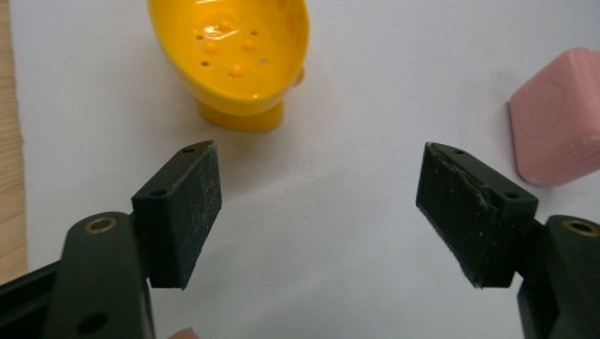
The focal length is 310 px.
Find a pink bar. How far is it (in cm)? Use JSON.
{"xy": [558, 120], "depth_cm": 17.5}
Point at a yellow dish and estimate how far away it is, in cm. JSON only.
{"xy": [234, 48], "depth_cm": 17.3}
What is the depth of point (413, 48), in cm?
23.8
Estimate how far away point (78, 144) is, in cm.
15.7
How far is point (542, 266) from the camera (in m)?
0.067
